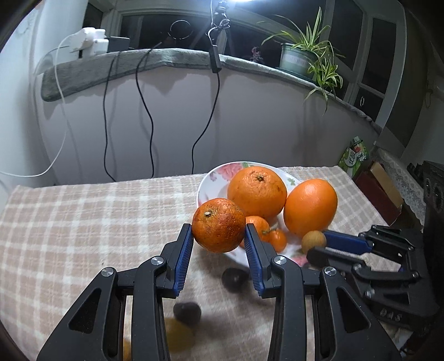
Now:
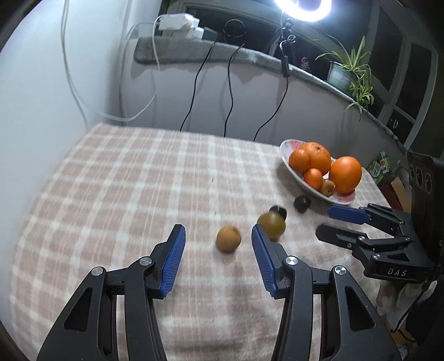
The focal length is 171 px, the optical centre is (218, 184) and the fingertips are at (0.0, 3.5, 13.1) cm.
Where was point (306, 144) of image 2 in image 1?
[243, 172]
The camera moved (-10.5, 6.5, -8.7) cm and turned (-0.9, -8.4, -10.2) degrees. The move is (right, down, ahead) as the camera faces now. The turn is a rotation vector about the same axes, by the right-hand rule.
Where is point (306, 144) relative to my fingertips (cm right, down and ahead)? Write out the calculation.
Same point in image 1: (243, 172)
Lens distortion: too large to triangulate
Depth by eye ≈ 28.3 cm
Right of the camera ≈ 16.3 cm
Down from the camera ≈ -7.6 cm
Offset = (right, down, depth) - fingertips = (16.3, -7.6, 28.3) - (0.0, 3.5, 13.1) = (16.3, -11.1, 15.2) cm
Would the fingertips close on that exact spot? no
